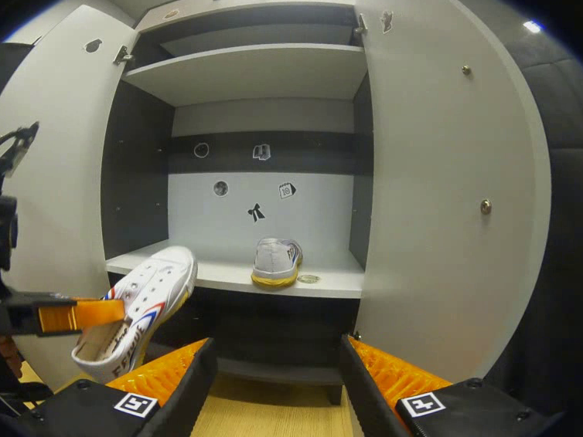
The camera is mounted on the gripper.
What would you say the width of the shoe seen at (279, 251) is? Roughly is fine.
6 cm.
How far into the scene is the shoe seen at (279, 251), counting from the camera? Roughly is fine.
35 cm.
